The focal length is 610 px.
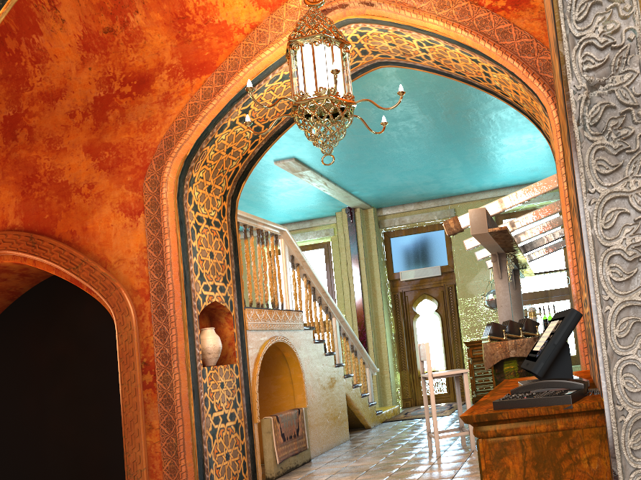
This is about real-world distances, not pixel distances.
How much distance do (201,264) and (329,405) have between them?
3.44m

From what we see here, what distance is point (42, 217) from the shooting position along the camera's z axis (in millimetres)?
6836

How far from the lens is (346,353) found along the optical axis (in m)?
10.1

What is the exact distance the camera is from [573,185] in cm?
215

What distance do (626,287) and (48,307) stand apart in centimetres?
719

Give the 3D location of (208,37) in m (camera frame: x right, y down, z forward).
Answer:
(-1.03, -1.89, 6.37)

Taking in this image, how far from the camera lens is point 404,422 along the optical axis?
34.6 ft

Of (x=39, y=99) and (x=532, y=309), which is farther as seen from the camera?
(x=532, y=309)

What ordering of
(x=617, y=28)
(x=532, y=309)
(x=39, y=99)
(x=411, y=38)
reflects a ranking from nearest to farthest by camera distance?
(x=617, y=28) → (x=411, y=38) → (x=39, y=99) → (x=532, y=309)

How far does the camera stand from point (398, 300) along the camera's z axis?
1345cm

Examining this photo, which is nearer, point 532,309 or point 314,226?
point 532,309

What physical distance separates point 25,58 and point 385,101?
12.3 ft

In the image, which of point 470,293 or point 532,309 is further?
point 470,293

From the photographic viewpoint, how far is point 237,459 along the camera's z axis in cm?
650

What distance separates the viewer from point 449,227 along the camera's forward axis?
21.2ft

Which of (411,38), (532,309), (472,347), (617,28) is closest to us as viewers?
(617,28)

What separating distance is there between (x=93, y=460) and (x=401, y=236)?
806 cm

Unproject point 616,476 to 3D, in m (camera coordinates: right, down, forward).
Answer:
(0.90, 0.72, 1.68)

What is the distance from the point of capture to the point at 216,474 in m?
6.14

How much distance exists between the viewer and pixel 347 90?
15.5 ft

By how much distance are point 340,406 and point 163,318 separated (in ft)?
13.1

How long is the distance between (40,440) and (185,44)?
456cm

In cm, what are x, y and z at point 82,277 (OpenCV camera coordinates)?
(-220, 39, 652)
